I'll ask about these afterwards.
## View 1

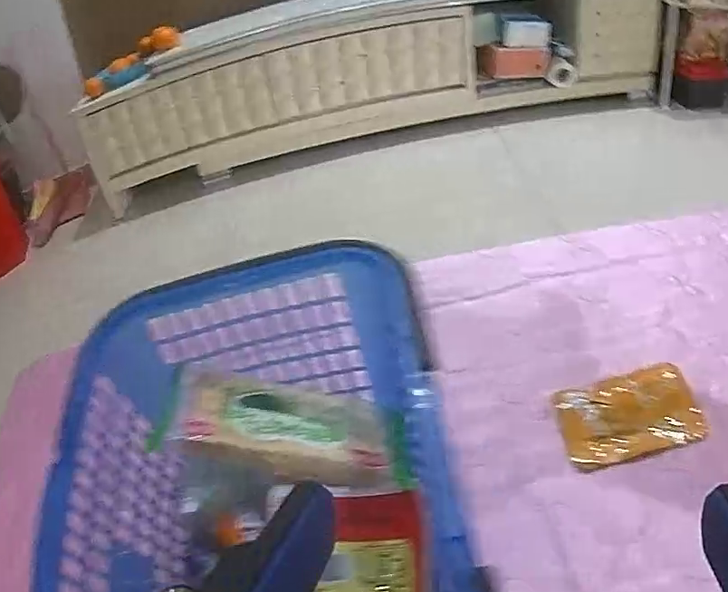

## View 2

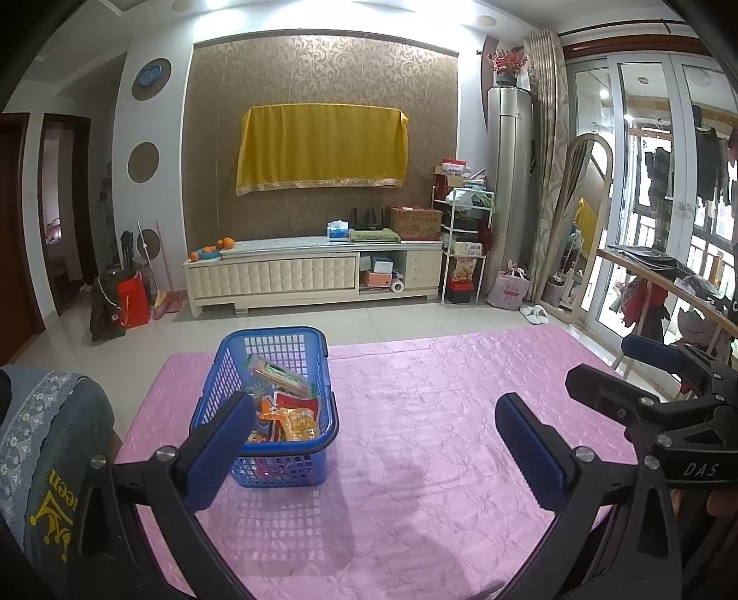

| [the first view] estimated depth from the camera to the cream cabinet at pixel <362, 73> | 139 centimeters. |
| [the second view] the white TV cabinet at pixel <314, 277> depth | 166 centimeters. |
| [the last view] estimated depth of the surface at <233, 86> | 124 centimeters. |
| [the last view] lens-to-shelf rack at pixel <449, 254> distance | 175 centimeters. |
